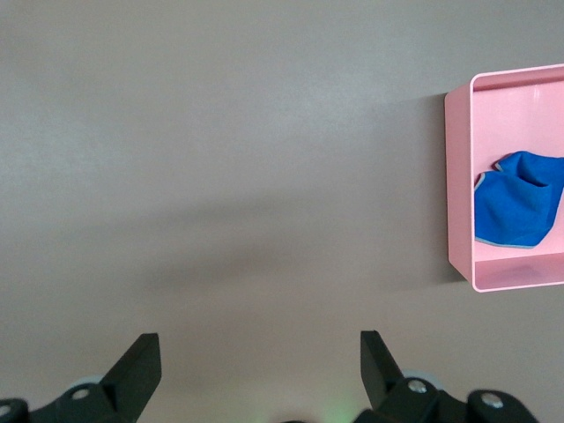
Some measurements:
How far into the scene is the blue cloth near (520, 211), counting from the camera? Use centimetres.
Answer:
55.9 centimetres.
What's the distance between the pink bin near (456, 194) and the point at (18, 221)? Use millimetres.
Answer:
Around 771 millimetres, point to point.
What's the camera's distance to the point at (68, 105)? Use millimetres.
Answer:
It's about 575 millimetres away.
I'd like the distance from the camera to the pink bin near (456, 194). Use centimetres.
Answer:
The camera is 55.2 centimetres from the pink bin near (456, 194).
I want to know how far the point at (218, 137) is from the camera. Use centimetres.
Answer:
Around 58.1 centimetres.
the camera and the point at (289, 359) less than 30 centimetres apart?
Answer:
No
